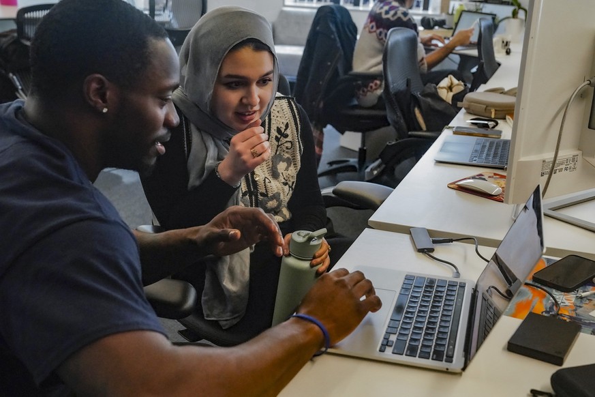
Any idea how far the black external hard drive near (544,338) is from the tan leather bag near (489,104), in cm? about 165.2 cm
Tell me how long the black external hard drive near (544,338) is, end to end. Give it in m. about 0.118 m
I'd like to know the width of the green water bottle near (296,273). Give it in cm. about 7.1 cm
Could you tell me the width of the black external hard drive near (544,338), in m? about 0.079 m
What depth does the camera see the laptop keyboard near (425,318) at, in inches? about 64.9 in
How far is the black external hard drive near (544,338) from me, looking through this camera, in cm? about 160.2 cm
